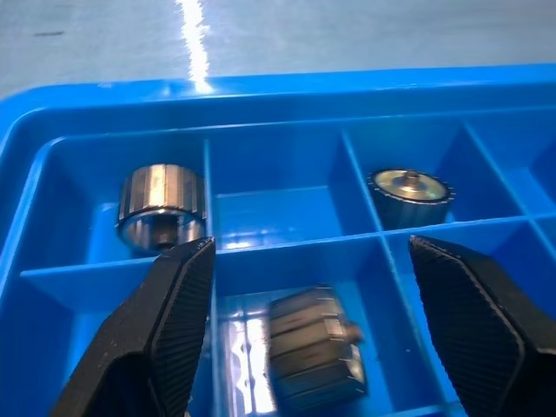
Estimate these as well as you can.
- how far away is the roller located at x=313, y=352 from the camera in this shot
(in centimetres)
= 10.5
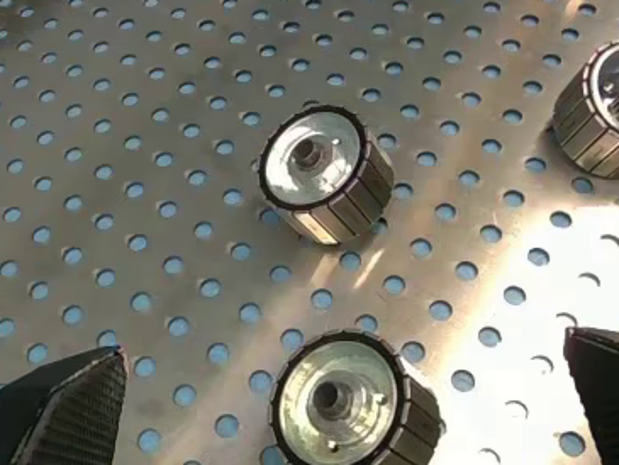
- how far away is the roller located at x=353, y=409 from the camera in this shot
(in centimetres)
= 17.8
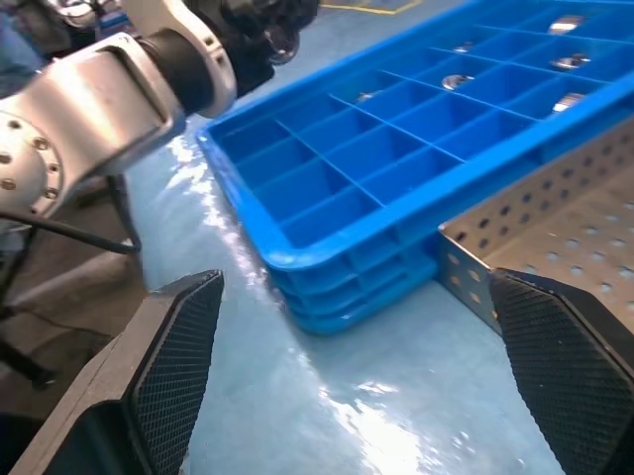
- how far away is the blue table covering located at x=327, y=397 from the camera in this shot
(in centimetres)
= 19.8
